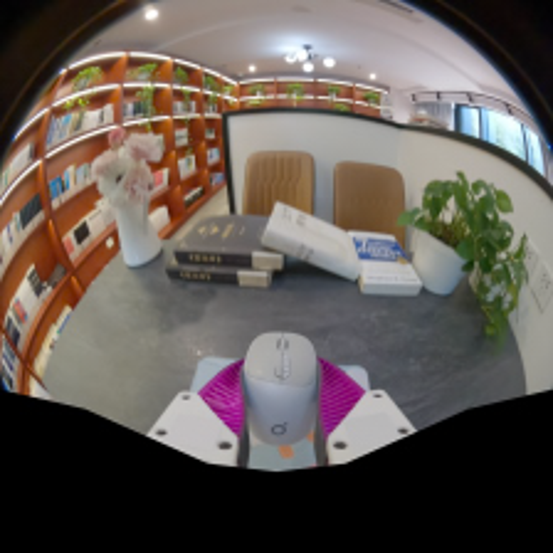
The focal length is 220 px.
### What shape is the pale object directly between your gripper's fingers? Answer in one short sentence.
It is a rounded, elongated oval.

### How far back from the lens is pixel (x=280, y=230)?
Estimated at 40.1 cm.

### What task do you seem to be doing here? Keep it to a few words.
Picking up or placing a computer mouse

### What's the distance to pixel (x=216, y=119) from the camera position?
Somewhere near 296.8 cm.

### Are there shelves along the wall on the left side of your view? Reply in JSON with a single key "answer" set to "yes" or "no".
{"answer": "yes"}

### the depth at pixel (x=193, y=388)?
That's 26.5 cm.

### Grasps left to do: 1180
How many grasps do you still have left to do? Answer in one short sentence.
I have 1180 grasps left to do.

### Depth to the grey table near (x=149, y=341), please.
Roughly 32.6 cm from the viewpoint.

